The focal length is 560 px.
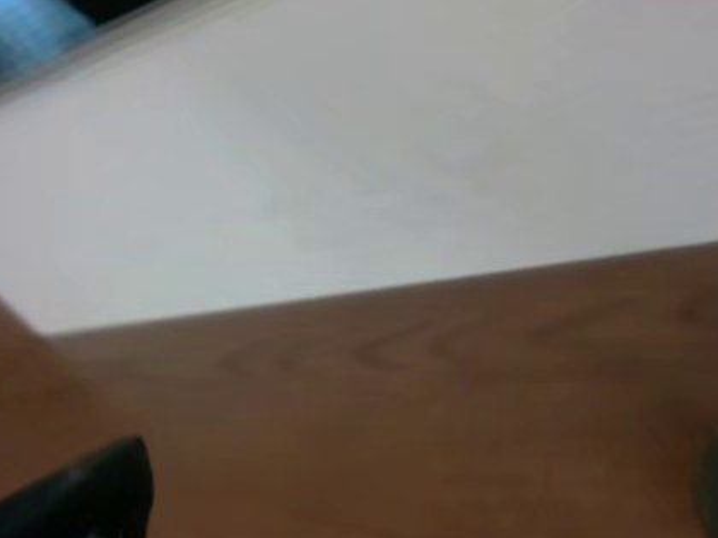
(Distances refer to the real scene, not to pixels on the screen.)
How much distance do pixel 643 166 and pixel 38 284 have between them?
2.819 ft

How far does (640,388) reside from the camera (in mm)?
415

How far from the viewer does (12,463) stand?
73.1 cm

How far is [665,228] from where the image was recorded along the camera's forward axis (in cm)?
48.4

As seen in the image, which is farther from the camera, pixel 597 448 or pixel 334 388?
pixel 334 388

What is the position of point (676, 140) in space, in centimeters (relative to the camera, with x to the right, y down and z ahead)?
(25.9, -10.5, 42.8)

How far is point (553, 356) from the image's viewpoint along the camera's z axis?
475mm

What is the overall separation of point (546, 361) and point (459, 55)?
27.0cm

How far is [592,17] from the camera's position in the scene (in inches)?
15.34

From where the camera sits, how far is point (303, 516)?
47.3 centimetres

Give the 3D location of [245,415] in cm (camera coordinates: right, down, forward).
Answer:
(-11.8, 15.6, 60.1)

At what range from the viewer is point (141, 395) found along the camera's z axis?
2.354ft

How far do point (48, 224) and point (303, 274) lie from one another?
35.9 centimetres

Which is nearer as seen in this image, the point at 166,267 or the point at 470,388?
the point at 470,388

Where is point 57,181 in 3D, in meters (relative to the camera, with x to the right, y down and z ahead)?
(-0.361, -0.105, 0.710)

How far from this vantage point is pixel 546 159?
1.566 ft

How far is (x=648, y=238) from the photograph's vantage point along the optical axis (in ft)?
1.627

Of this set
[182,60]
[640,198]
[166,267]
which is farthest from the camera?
[166,267]

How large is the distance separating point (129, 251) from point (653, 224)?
634mm

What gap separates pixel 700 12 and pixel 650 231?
196 millimetres

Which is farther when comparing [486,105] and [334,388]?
[334,388]

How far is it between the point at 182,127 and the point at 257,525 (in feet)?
1.278

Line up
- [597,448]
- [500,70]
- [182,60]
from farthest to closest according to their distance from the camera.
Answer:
[182,60]
[500,70]
[597,448]
